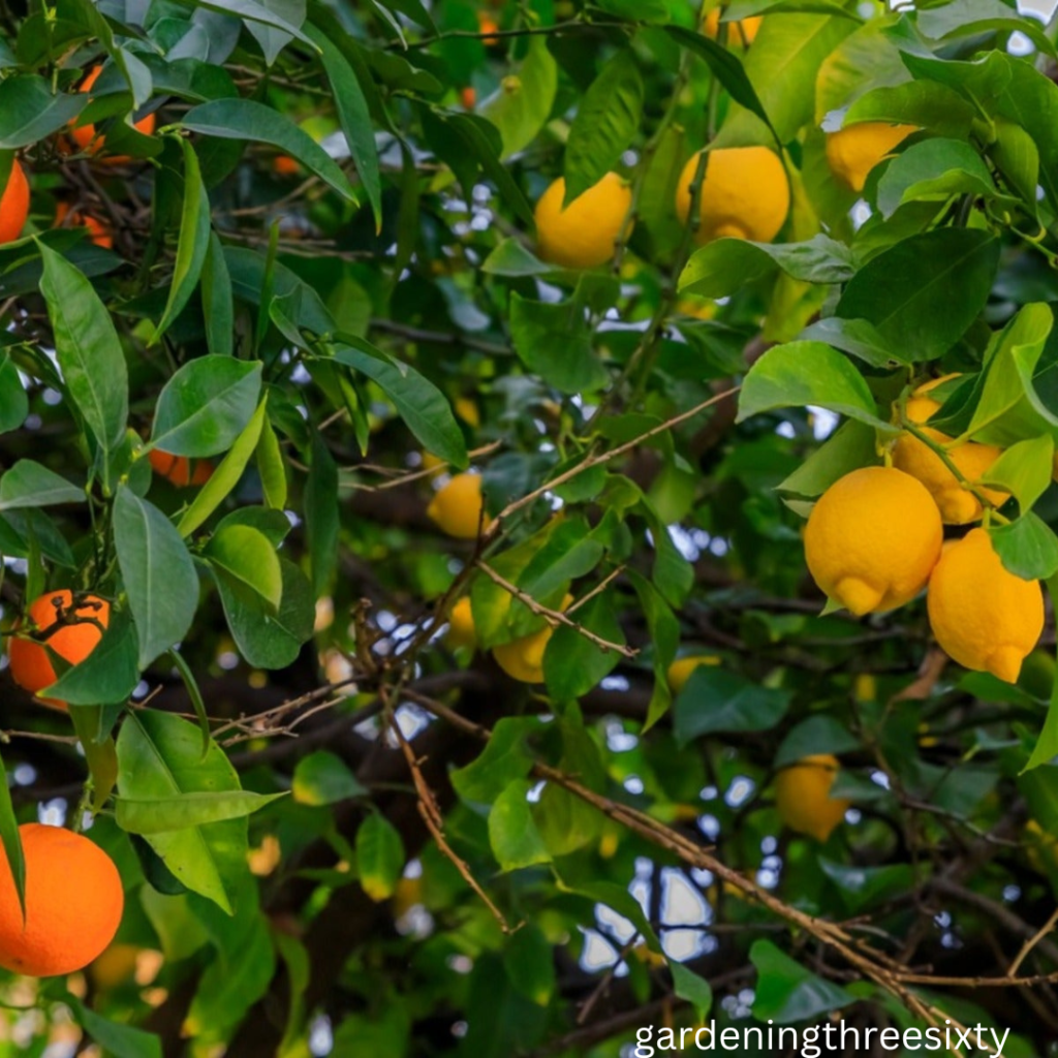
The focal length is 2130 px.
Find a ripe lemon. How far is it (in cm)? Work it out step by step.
Location: (983, 609)
Endpoints: (954, 541), (1015, 680)
Size in pixels = √((1015 - 954)² + (680 - 541)²) = 152 px
Actual size ≈ 8.0 cm
Distance = focal length × actual size / size in pixels = 2130 × 8.0 / 152 = 112.1 cm
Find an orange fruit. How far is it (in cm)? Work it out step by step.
Location: (59, 642)
Endpoints: (18, 685), (93, 596)
Size in pixels = √((93 - 18)² + (685 - 596)²) = 116 px
Actual size ≈ 6.7 cm
Distance = focal length × actual size / size in pixels = 2130 × 6.7 / 116 = 123.0 cm
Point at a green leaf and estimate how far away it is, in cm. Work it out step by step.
Location: (87, 349)
Endpoints: (42, 244), (117, 446)
Size in pixels = √((117 - 42)² + (446 - 244)²) = 215 px
Actual size ≈ 10.7 cm
Distance = focal length × actual size / size in pixels = 2130 × 10.7 / 215 = 106.0 cm
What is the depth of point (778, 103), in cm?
139.0
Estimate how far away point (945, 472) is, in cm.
115.1
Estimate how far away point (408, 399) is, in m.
1.309
